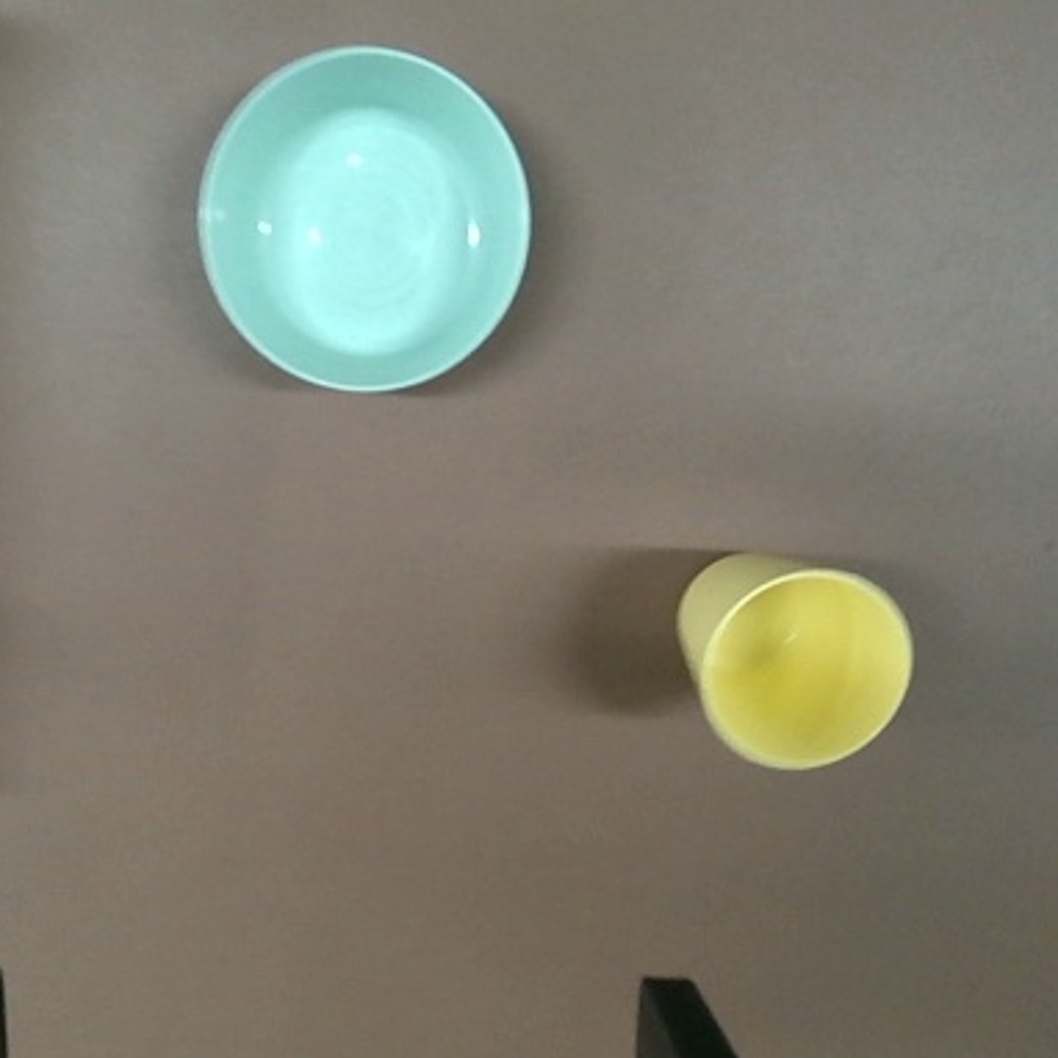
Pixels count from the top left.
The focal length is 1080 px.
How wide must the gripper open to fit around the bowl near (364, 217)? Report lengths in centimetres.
about 12.5 centimetres
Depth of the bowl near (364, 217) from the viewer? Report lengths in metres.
about 0.433 metres
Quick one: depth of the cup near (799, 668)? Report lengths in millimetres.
about 458 millimetres
